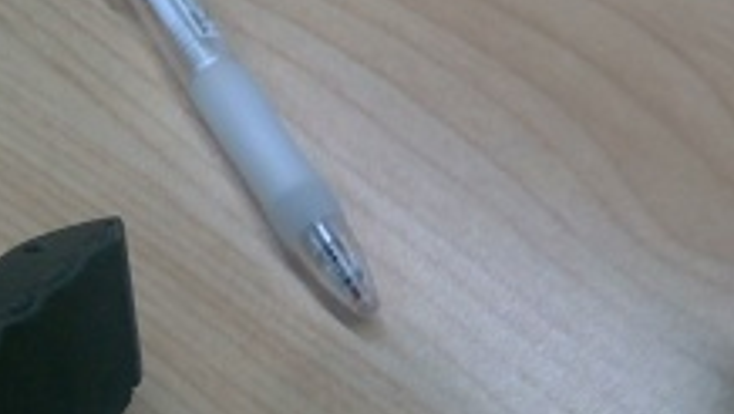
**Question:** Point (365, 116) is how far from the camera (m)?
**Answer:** About 0.140 m.

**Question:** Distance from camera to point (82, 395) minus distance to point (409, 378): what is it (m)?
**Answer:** About -0.039 m.

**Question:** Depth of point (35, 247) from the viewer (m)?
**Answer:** About 0.082 m.

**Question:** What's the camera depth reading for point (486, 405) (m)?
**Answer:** About 0.113 m.

